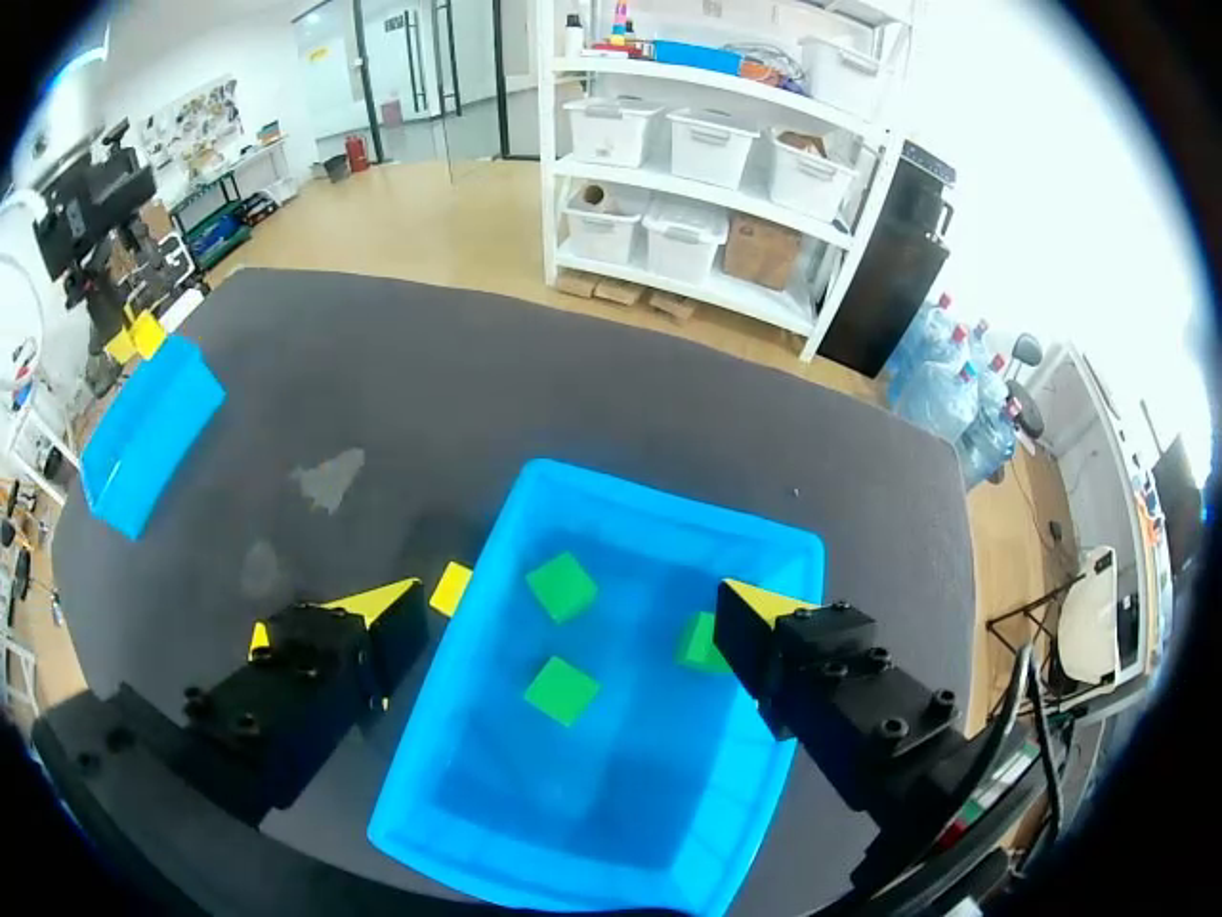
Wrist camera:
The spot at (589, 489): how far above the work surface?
It's 7.2 cm up.

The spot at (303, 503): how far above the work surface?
It's 0.0 cm up.

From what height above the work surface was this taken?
The camera is at 25.3 cm.

